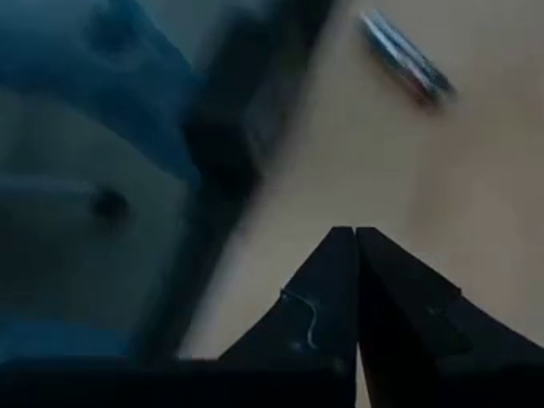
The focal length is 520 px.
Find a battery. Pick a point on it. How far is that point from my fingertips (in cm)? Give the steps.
Where the fingertips would meet: pixel (348, 249), depth ≈ 10.9 cm
Battery: pixel (405, 58), depth ≈ 22.4 cm
Forward = object depth - fingertip depth = 22.4 - 10.9 = 11.5 cm
Right of the fingertips ≈ 3.6 cm
Down from the fingertips ≈ -6.3 cm
Distance = √(forward² + right² + down²) = √(11.5² + 3.6² + (-6.3)²) = 13.6 cm
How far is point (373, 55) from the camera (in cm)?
22.7
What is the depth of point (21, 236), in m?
0.976
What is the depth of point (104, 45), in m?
0.563
